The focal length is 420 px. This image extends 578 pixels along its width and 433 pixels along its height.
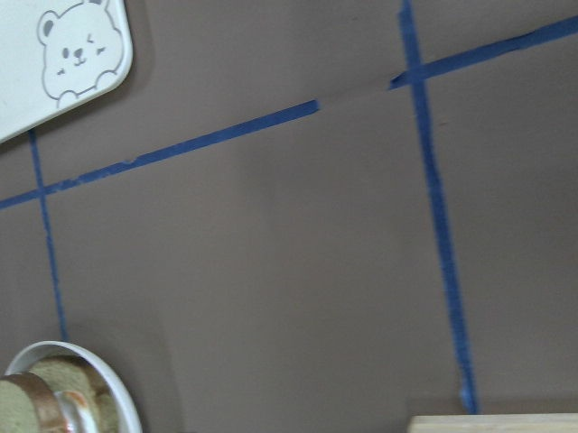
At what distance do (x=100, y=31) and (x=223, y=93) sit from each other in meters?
0.153

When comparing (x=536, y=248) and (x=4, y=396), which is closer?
(x=536, y=248)

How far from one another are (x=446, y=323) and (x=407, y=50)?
0.192 m

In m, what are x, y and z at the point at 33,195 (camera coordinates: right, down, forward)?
(-0.284, -0.022, 0.462)

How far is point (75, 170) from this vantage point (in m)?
0.432

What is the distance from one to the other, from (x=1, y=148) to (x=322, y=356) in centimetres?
43.4

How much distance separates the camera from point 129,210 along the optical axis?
405 mm

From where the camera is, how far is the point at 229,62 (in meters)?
0.351

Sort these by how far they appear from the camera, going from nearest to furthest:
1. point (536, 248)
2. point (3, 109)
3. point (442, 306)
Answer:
point (536, 248) → point (442, 306) → point (3, 109)

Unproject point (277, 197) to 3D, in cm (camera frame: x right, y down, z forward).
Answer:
(-1.0, -1.5, 33.9)

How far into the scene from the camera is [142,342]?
40.6 centimetres

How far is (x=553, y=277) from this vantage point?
0.263 metres

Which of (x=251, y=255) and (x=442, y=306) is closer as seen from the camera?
(x=442, y=306)

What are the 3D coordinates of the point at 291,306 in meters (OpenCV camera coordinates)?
(0.001, 0.074, 0.339)

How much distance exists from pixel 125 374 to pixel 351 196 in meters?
0.292

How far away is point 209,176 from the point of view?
1.198ft

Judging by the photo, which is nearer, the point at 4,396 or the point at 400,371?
the point at 400,371

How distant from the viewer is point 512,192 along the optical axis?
27.0 cm

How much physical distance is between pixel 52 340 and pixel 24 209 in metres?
0.149

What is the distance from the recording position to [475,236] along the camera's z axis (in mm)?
280

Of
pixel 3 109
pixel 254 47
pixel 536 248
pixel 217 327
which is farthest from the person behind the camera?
pixel 3 109

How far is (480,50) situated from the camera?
10.75 inches

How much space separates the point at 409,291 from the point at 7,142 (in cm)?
46.7
